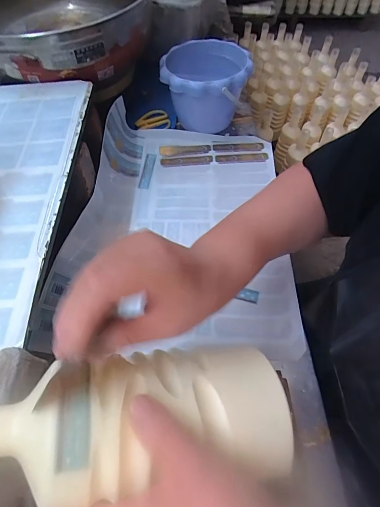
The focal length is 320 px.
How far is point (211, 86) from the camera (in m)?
0.518
